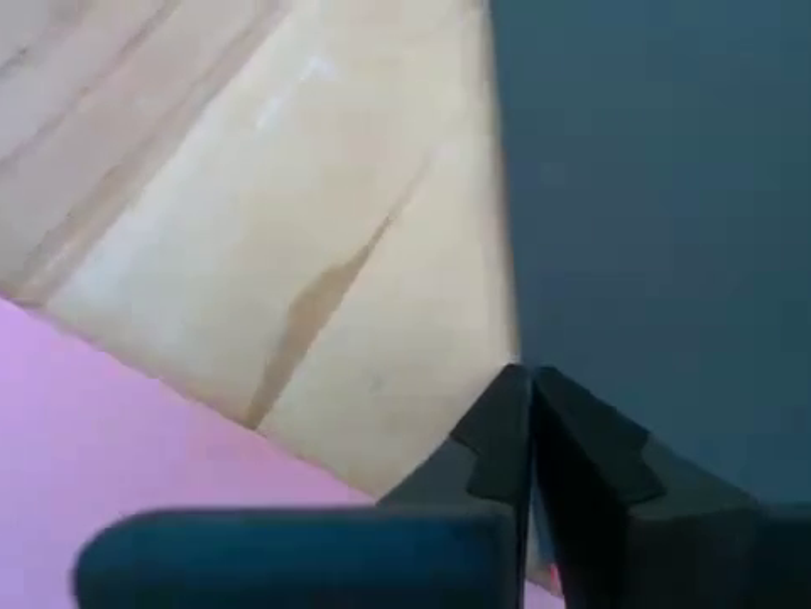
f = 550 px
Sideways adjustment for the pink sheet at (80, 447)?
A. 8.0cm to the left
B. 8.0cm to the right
A
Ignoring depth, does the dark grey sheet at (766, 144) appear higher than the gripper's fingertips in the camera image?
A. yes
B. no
A
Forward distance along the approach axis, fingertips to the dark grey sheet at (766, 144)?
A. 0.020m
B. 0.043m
B
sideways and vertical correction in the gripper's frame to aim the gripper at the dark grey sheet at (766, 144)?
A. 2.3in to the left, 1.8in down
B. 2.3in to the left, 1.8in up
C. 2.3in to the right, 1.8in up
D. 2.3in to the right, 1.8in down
C
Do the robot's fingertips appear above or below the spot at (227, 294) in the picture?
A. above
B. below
B
